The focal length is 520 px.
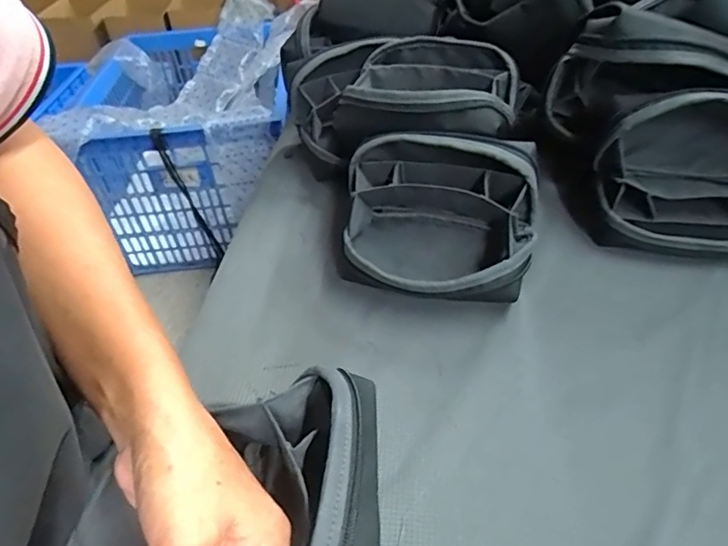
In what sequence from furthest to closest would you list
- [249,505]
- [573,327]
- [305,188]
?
[305,188], [573,327], [249,505]

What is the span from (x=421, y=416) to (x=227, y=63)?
2414mm

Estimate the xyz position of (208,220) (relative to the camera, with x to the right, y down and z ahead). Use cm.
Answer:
(-54.1, -18.3, 180.4)

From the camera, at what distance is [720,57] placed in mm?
426

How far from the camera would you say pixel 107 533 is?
0.258 m

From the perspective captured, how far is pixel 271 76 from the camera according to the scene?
224.0cm

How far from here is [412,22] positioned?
0.795 metres

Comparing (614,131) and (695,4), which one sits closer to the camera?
(614,131)

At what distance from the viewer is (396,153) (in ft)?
1.581

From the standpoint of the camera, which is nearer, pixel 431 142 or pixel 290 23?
pixel 431 142

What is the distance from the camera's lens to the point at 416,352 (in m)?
0.429

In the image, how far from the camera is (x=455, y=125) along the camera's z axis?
46.9 cm

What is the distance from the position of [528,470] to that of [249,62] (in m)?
2.439

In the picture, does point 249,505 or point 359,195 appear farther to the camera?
point 359,195

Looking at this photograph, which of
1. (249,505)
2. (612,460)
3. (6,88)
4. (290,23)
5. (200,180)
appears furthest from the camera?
(290,23)

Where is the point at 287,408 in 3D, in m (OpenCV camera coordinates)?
(-0.044, 0.077, 0.295)

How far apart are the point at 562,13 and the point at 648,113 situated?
205 mm

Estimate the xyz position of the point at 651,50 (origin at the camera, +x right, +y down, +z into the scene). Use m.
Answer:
(0.238, -0.185, 0.429)

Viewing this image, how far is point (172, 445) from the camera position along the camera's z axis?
21.4 cm

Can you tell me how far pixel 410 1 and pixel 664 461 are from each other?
0.694 meters

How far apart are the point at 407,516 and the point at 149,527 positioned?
183 millimetres

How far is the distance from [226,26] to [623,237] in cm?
252.7

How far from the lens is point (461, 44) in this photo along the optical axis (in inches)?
21.90
